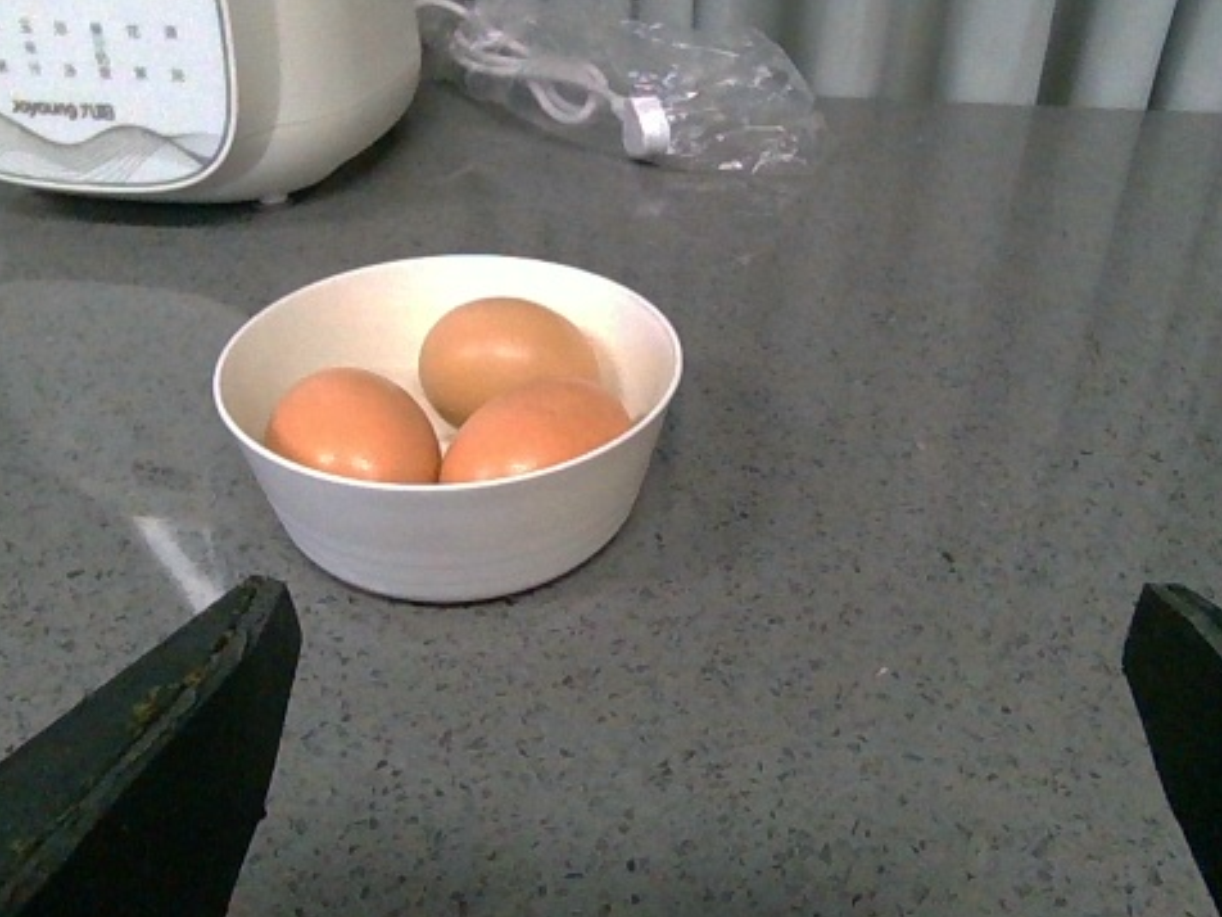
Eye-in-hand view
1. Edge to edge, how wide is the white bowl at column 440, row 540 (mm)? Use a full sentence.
Edge to edge, the white bowl at column 440, row 540 spans 103mm.
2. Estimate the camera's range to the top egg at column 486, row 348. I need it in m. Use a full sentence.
The z-distance from the camera to the top egg at column 486, row 348 is 0.28m.
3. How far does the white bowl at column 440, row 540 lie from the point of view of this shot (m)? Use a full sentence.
The camera is separated from the white bowl at column 440, row 540 by 0.23m.
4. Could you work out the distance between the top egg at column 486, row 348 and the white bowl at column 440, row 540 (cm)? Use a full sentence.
A straight line from the top egg at column 486, row 348 to the white bowl at column 440, row 540 would be 7cm long.
